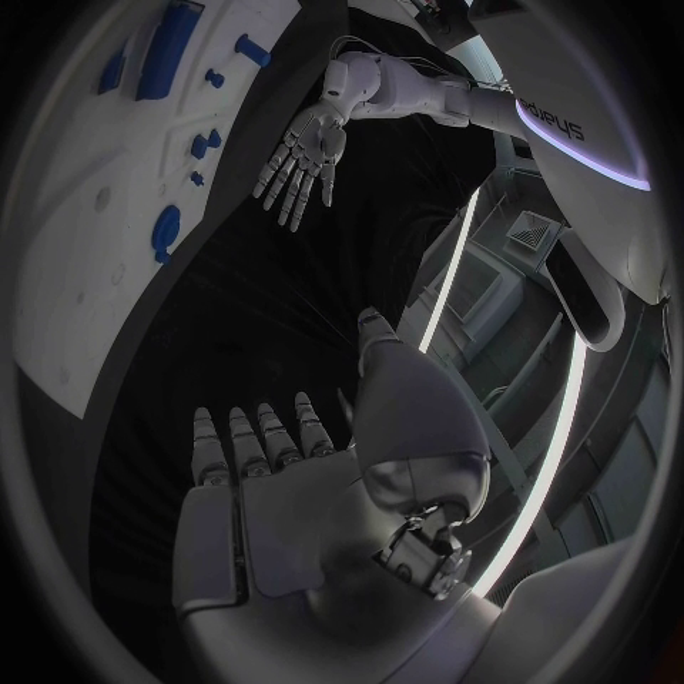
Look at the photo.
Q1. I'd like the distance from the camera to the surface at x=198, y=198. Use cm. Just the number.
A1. 25.5

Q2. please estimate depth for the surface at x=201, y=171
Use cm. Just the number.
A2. 20.6

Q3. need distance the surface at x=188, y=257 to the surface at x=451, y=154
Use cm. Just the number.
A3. 149.7

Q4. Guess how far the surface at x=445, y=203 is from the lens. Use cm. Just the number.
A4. 110.2

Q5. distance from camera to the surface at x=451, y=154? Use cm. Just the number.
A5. 91.3

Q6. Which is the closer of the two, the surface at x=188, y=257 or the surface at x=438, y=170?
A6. surface at x=188, y=257

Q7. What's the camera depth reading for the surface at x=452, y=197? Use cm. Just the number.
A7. 110.3

